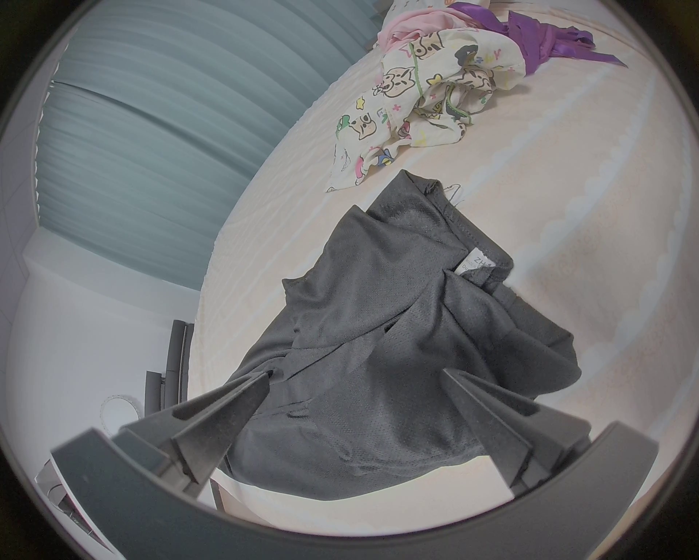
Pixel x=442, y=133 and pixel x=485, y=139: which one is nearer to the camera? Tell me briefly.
Between pixel x=442, y=133 and pixel x=485, y=139, the one that comes first in depth is pixel x=485, y=139.
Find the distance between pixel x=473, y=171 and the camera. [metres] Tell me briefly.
Along the camera's viewing axis, pixel x=473, y=171 is 0.135 metres out.
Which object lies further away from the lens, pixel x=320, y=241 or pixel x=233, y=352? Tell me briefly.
When pixel x=320, y=241 and pixel x=233, y=352 are compared by camera distance, the farther is pixel x=233, y=352.
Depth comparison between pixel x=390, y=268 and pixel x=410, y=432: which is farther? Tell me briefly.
Out of pixel x=390, y=268 and pixel x=410, y=432, the one further from the camera is pixel x=390, y=268.
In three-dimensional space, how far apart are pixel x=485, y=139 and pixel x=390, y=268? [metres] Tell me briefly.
The segment joining pixel x=485, y=139 and pixel x=390, y=268 has a length of 0.163 metres.
